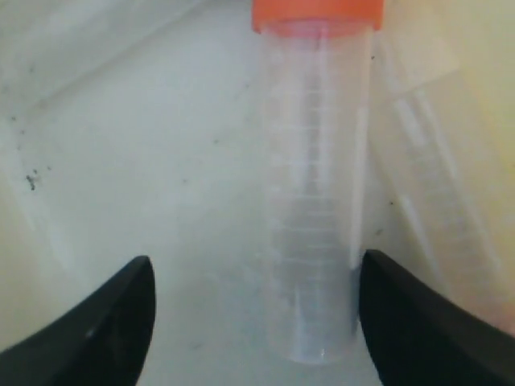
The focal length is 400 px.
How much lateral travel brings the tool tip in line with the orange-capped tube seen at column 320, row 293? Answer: 0.8 in right
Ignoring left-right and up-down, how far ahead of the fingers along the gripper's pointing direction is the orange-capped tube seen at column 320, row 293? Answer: roughly 0.2 in
